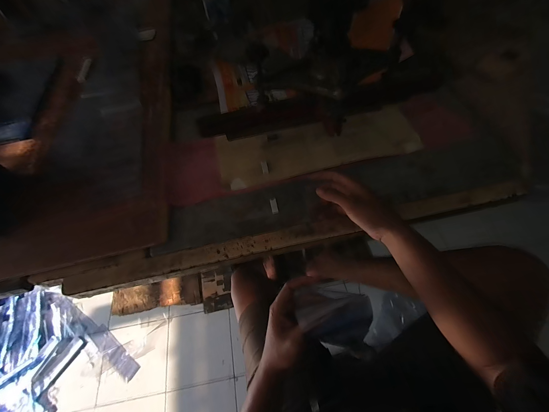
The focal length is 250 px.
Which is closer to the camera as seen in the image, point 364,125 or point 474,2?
point 364,125

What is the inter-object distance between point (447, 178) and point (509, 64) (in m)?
0.39

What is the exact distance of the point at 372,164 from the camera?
0.52m

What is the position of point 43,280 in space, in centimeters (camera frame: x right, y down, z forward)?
(-41.5, 13.3, 44.1)

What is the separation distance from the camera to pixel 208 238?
17.94 inches

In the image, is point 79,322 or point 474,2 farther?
point 79,322

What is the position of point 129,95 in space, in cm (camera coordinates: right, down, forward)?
(-39.8, -30.4, 67.4)

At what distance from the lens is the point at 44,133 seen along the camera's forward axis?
636 mm

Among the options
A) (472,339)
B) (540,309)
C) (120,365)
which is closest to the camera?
(472,339)

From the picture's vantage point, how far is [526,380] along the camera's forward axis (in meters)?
0.30

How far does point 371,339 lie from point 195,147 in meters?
1.09

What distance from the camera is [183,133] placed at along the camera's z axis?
0.60m

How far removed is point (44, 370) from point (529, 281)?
185.9 centimetres

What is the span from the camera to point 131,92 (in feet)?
2.23

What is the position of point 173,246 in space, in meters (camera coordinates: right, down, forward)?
(-0.185, 0.074, 0.451)

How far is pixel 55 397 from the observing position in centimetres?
111.7

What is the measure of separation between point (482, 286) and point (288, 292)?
1.814ft

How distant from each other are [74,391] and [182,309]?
1.807 ft

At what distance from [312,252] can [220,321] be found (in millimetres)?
676

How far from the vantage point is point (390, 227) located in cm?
37.8

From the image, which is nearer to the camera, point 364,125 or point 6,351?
point 364,125

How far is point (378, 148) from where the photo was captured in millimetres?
539

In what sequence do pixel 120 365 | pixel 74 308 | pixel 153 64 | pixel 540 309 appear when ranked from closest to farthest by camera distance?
1. pixel 540 309
2. pixel 153 64
3. pixel 120 365
4. pixel 74 308
